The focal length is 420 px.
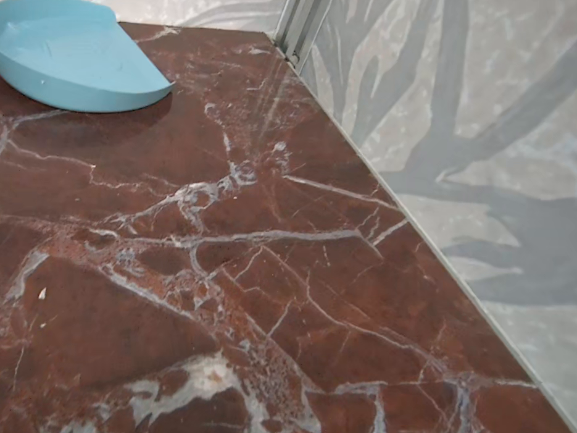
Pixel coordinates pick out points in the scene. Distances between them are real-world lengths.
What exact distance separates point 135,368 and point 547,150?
0.29m

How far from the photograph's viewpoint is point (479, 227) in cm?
37.0

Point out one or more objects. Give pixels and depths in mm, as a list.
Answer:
- blue dustpan (65, 54): 293 mm

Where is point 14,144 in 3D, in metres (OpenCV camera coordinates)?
(-0.171, -0.043, 0.225)

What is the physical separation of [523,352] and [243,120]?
0.811 ft

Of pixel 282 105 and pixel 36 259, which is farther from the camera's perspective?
pixel 282 105

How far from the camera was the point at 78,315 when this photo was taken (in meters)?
0.18

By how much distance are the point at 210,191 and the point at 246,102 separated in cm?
11.8

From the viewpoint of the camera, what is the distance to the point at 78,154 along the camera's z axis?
0.24m

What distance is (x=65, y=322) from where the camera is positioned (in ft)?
0.57

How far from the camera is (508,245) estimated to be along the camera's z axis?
354mm

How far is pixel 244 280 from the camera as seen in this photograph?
0.23m

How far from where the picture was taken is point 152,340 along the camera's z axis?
18.7 cm

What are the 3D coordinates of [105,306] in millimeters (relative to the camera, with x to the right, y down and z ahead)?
(-88, 41, 187)

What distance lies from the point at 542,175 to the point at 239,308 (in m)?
0.23

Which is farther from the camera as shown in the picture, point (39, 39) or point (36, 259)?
point (39, 39)

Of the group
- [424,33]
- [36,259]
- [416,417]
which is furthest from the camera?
[424,33]

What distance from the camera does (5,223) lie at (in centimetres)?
18.8
